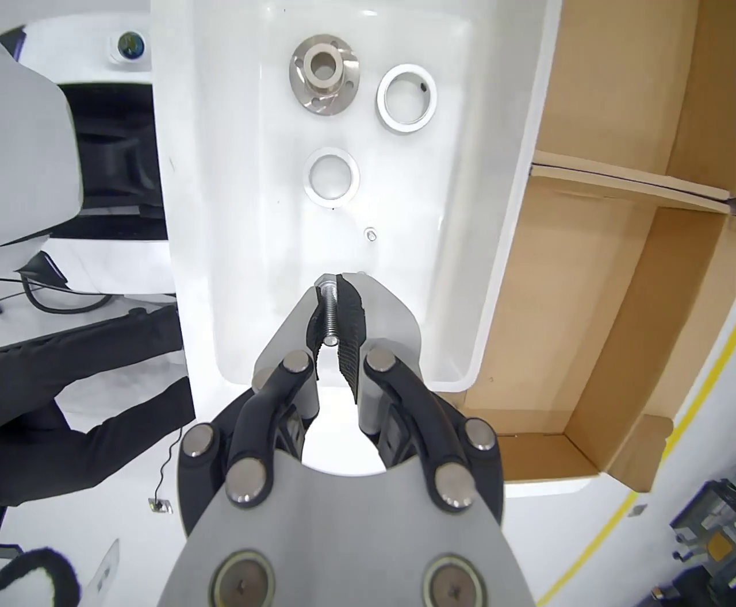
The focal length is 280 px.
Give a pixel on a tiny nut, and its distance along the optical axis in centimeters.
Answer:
(372, 235), 26.3 centimeters

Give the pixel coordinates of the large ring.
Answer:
(406,98)

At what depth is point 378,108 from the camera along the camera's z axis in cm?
21.6

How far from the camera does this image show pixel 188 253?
0.27 m

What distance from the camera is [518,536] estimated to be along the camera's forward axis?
1633mm

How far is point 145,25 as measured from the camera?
45.6 cm

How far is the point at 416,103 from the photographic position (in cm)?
22.3

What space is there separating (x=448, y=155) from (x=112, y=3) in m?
0.72

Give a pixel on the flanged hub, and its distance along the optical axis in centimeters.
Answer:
(324,74), 20.6 centimeters

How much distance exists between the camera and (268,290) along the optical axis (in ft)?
0.93

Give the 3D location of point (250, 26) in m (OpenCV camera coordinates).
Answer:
(-0.079, -0.209, 0.206)

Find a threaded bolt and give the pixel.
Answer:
(329, 314)

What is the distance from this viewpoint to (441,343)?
27.1 centimetres

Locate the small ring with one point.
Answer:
[333, 177]

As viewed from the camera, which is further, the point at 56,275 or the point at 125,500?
the point at 125,500

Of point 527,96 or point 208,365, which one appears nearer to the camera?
point 527,96

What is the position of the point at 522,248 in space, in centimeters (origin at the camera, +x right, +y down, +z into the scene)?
(17.2, -4.3, 26.9)

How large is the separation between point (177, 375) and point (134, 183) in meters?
0.88

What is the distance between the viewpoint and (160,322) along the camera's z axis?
2.849 feet

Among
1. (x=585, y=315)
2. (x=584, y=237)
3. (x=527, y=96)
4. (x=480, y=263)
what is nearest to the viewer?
(x=527, y=96)

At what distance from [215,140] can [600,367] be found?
19.18 inches

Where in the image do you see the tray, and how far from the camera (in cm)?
[506, 229], 17.0 cm

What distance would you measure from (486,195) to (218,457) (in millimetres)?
217
